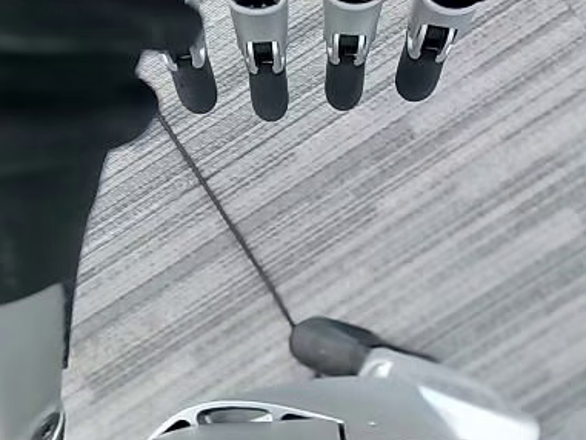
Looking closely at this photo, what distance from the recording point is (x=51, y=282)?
0.219 feet

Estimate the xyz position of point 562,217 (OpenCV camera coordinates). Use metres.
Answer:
(0.308, -0.003, 0.592)

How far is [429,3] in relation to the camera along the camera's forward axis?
0.14 metres

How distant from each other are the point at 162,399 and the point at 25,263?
23.16 inches

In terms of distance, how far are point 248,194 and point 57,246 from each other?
21.62 inches

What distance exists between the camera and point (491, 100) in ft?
2.00

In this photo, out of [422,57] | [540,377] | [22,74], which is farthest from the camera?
[540,377]

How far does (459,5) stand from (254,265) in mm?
489

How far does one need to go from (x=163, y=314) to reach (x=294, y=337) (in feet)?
0.55

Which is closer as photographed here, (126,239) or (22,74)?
(22,74)

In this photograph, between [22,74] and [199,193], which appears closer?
[22,74]

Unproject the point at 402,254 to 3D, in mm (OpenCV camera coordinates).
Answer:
(129, 41, 596)

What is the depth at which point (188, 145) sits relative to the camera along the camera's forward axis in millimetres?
622

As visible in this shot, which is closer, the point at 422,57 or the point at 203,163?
the point at 422,57

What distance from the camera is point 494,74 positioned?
2.005 ft

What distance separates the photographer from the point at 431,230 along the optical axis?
0.60 metres

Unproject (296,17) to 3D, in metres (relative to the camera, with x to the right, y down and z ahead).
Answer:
(0.003, -0.263, 0.631)

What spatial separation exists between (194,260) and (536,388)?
0.42 meters

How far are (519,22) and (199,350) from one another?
560 mm

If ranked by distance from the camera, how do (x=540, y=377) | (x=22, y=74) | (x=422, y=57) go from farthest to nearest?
(x=540, y=377), (x=422, y=57), (x=22, y=74)

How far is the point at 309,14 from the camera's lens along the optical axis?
63.0cm

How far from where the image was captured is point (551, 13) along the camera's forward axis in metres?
0.61

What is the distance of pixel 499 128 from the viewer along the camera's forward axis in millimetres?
604
